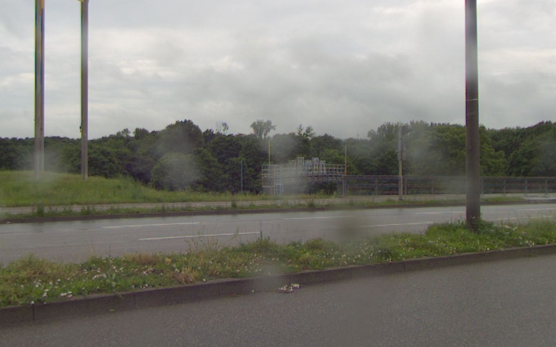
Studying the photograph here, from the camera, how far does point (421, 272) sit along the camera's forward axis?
7.50 m

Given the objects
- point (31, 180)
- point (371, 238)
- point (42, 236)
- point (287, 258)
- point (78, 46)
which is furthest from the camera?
point (78, 46)

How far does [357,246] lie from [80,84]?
27.8 meters

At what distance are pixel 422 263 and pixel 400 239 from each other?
2.73 ft

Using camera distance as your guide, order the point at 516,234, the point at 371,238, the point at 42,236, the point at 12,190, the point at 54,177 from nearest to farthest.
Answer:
the point at 371,238 → the point at 516,234 → the point at 42,236 → the point at 12,190 → the point at 54,177

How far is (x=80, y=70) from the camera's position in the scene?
104ft

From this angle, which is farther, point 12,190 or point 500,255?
point 12,190

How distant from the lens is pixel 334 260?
23.6 feet

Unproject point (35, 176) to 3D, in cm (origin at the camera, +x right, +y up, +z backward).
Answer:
(-1307, -20, -2815)

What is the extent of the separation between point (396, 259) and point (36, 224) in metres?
12.9

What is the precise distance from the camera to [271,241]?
756 centimetres

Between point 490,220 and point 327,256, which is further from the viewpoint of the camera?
point 490,220

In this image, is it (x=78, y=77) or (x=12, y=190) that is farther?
(x=78, y=77)

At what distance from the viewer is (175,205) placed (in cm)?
1966

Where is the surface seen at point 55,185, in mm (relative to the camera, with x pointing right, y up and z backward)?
(-10258, -551, -24183)

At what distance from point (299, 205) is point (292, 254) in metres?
15.4

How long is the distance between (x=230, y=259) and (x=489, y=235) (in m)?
4.88

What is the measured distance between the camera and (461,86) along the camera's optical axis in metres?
10.0

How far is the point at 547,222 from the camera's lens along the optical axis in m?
10.9

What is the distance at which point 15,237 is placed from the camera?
10.6 m

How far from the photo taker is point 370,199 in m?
25.1

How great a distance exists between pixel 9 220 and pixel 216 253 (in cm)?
1186

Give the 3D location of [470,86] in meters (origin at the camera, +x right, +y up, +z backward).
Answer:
(3.34, 1.48, -10.11)
